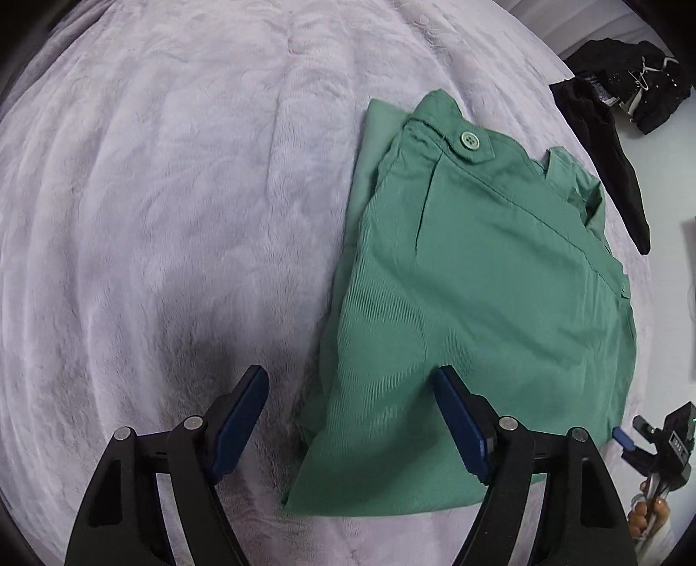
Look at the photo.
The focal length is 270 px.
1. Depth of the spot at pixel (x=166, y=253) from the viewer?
roughly 11.6 centimeters
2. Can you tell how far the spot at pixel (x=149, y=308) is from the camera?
roughly 11.4 centimeters
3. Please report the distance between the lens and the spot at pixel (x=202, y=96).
roughly 12.8 centimeters
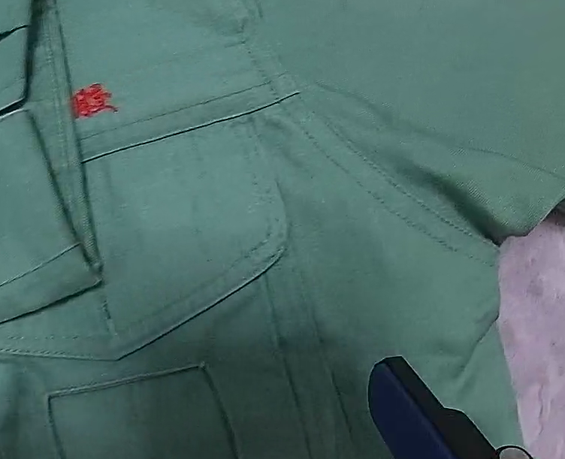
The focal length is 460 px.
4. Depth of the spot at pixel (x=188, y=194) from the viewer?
roughly 15.2 centimeters
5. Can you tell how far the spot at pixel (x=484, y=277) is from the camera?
roughly 17.5 centimeters
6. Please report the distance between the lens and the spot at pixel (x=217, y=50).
roughly 16.6 centimeters
